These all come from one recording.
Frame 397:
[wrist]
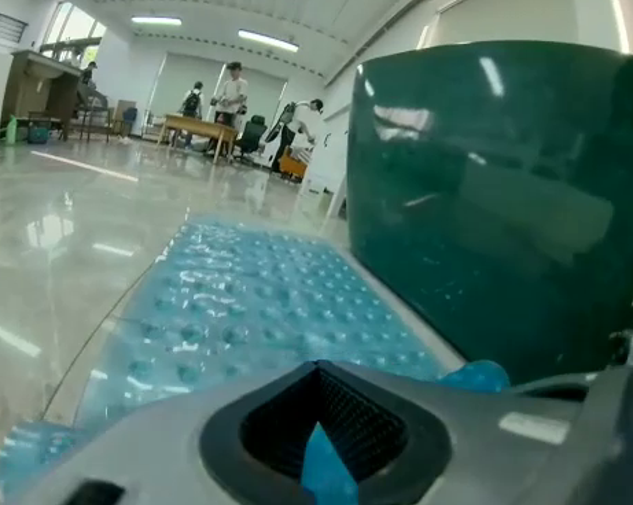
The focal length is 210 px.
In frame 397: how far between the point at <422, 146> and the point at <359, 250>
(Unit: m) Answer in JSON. {"answer_m": 0.312}
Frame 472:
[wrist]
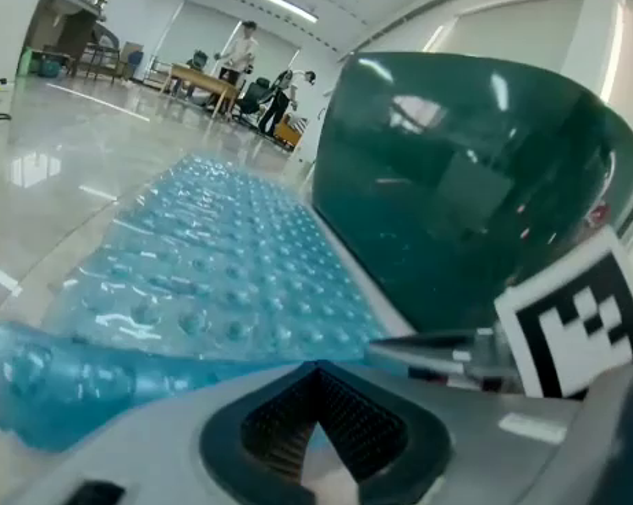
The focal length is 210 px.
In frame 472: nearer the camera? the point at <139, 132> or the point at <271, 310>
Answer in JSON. {"answer": "point at <271, 310>"}
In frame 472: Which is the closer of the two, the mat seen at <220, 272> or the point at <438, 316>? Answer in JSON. {"answer": "mat seen at <220, 272>"}
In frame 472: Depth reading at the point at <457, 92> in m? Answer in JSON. {"answer_m": 0.309}
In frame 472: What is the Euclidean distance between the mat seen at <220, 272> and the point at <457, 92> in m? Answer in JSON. {"answer_m": 0.532}
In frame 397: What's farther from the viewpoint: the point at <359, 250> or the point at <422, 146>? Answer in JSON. {"answer": "point at <359, 250>"}
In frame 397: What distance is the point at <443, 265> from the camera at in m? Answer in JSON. {"answer_m": 0.354}
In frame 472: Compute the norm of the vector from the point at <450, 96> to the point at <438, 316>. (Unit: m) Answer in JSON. {"answer_m": 0.445}
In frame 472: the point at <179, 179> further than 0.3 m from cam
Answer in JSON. {"answer": true}
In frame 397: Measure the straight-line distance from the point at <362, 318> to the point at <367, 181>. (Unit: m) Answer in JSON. {"answer_m": 0.367}
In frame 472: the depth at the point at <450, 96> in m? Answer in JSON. {"answer_m": 0.322}
